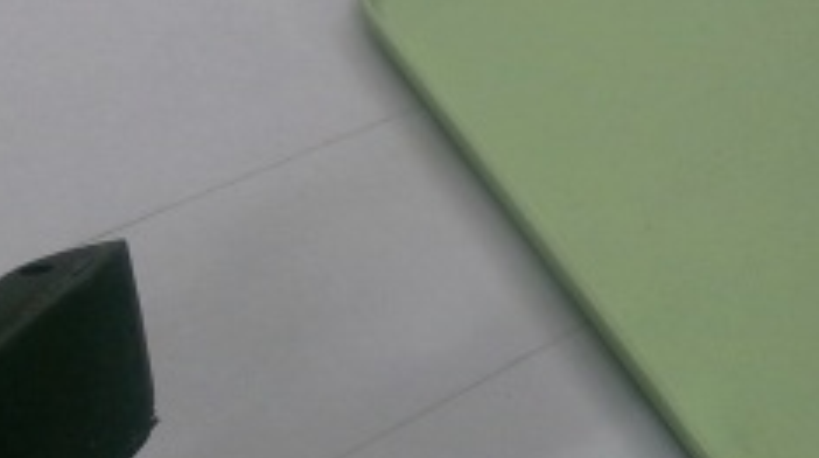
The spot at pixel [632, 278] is 0 cm above the table.
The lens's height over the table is 19 cm.
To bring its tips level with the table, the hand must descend 10 cm.
